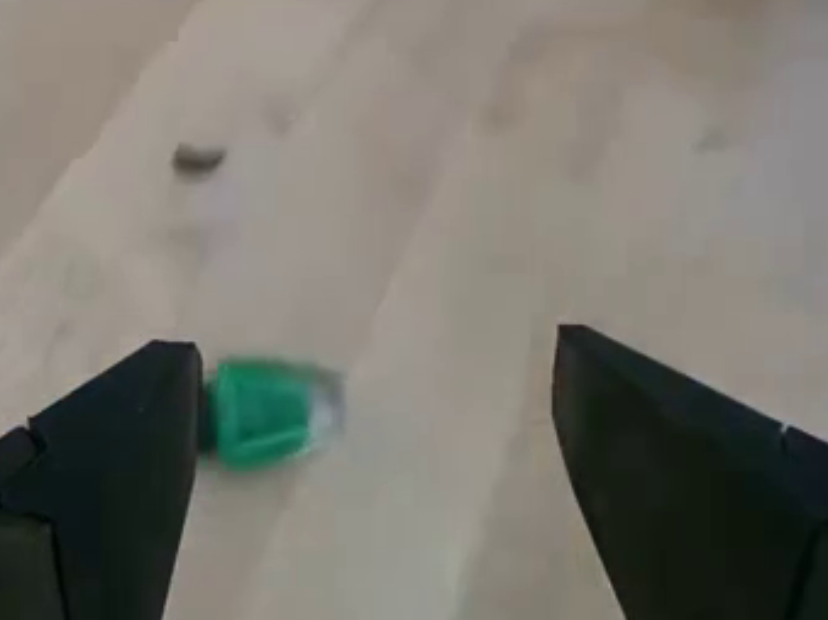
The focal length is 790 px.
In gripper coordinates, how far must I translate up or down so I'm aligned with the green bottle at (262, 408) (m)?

For the arm to point straight at the green bottle at (262, 408), its up/down shift in the gripper frame is 0.050 meters down.

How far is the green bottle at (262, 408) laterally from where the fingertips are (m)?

Roughly 0.020 meters to the left for the green bottle at (262, 408).

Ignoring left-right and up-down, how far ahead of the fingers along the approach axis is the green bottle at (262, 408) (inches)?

About 2.4 inches.

